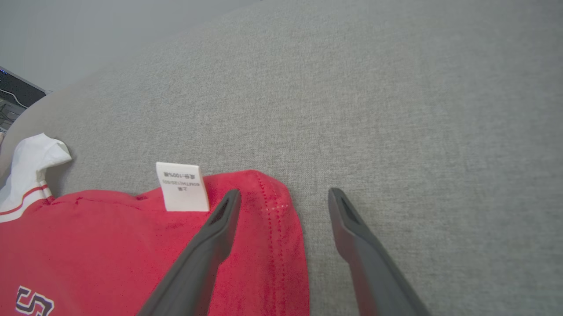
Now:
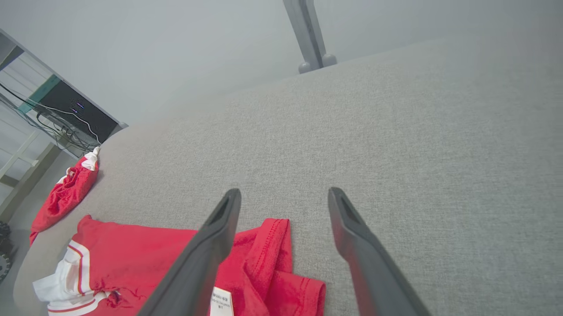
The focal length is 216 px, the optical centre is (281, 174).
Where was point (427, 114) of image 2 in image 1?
[492, 71]
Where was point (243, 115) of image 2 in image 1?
[164, 77]
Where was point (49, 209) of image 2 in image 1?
out of view
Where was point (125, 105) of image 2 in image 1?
[43, 67]
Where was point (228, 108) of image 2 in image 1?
[146, 65]
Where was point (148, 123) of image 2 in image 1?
[52, 95]
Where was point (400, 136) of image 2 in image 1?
[443, 119]
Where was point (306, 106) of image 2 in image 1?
[261, 58]
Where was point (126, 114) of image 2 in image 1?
[48, 80]
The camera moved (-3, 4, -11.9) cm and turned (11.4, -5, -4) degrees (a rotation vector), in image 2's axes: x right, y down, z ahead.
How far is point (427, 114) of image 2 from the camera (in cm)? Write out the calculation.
In image 1: (492, 71)
Lens distortion: too large to triangulate
Estimated depth: about 22.7 cm
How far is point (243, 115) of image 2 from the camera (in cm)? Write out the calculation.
In image 1: (164, 77)
Lens distortion: small
Without the rotation = (164, 77) rotated by (-11.4, 5, 4) degrees = (199, 121)
Shift in x = 199 - 243 = -44 px
Pixels from centre = 199 - 281 = -82 px
Depth = (focal length * move right - pixels from centre * move ahead) / shift = (216 * (-3) - (-82) * (-11.9)) / (-44) = (-648 - 975.8) / (-44) = -1623.8 / (-44) = 36.9 cm
